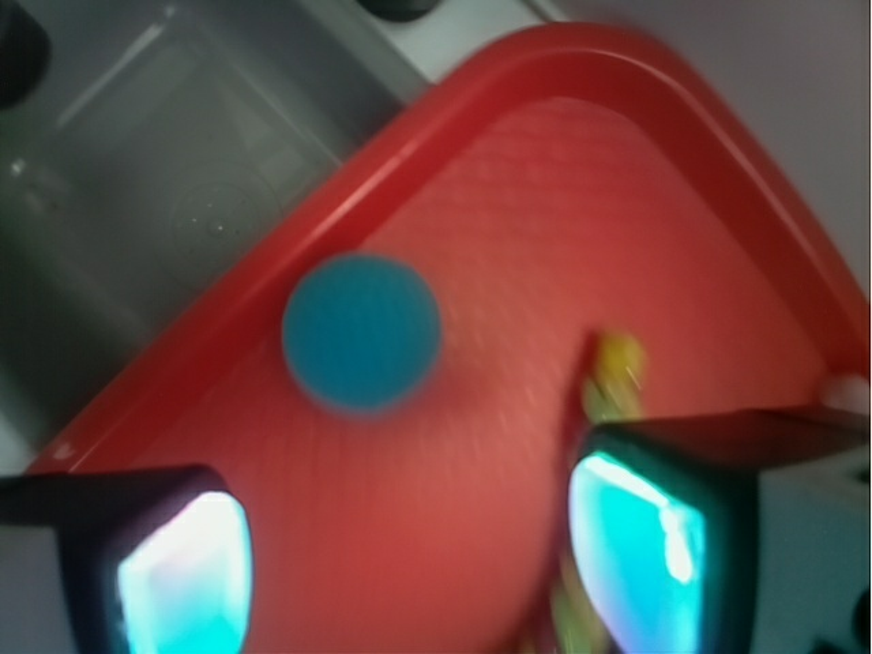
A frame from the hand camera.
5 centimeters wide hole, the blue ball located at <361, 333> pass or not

Yes.

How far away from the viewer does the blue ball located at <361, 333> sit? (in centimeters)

Depth: 10.7 centimeters.

